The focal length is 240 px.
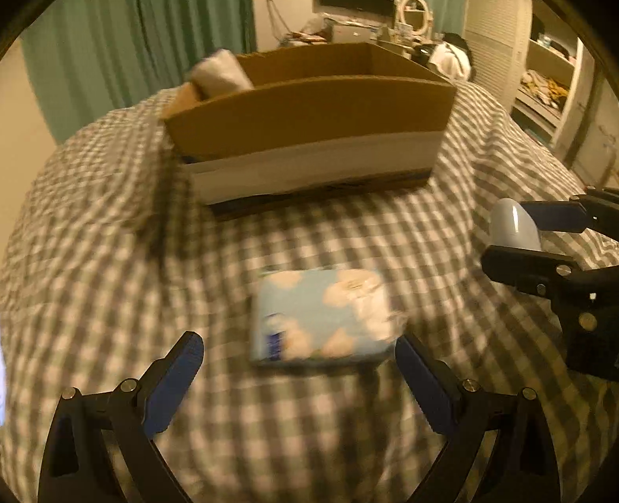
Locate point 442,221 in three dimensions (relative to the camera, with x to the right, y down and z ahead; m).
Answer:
(0.123, -0.029, 0.201)

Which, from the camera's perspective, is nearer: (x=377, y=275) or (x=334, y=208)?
(x=377, y=275)

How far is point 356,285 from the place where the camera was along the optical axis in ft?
0.426

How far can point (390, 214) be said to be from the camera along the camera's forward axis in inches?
7.81

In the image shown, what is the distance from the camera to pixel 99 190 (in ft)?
0.563

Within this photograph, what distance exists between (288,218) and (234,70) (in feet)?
0.560

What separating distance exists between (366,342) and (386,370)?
0.124 feet

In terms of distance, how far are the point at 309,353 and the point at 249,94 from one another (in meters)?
0.149

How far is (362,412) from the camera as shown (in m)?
0.111

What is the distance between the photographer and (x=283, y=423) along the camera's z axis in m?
0.103

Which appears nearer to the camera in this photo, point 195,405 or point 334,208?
point 195,405

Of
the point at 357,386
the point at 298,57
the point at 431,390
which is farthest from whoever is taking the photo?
the point at 298,57

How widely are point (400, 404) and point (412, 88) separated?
0.682 ft

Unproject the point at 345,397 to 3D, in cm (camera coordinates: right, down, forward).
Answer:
(2.1, 8.0, 11.6)

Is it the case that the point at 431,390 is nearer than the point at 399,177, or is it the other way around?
the point at 431,390

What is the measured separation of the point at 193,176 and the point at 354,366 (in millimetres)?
171

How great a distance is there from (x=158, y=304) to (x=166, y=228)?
79 millimetres

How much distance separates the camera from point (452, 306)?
158 mm

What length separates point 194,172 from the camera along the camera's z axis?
159mm

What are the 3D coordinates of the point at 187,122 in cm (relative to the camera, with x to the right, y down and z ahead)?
(-7.7, -8.4, 12.5)

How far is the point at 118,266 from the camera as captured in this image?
0.135 m

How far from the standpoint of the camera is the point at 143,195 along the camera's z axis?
208mm

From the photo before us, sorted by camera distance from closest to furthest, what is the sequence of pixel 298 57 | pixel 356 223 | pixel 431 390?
pixel 431 390 < pixel 356 223 < pixel 298 57
